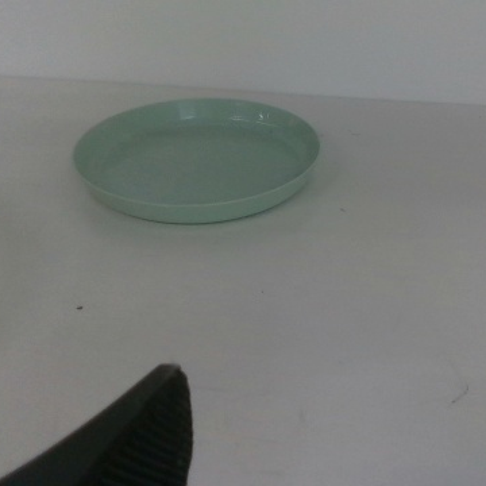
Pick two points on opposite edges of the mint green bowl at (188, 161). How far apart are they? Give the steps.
True size: about 17.6 cm
Edges: (74, 161), (313, 161)
Apparent size = 313 - 74 = 239 px
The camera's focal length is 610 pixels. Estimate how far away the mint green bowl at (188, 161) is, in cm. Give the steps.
Depth = focal length * true size / apparent size = 610 * 17.6 / 239 = 44.9 cm
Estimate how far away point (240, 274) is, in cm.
37.3
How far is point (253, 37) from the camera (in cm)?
58.8
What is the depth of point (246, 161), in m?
0.488
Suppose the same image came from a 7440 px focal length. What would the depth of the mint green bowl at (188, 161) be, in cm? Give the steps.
Depth = focal length * true size / apparent size = 7440 * 17.6 / 239 = 547.9 cm
